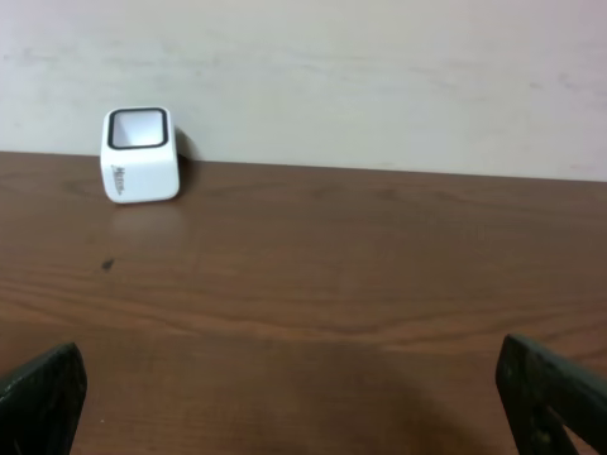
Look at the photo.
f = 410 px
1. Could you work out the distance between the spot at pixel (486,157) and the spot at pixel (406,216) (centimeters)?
18.0cm
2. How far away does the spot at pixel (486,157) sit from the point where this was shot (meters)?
0.579m
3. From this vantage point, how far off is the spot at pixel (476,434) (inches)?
10.3in
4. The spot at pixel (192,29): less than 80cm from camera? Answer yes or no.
yes
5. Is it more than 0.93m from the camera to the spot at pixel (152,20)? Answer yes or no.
no
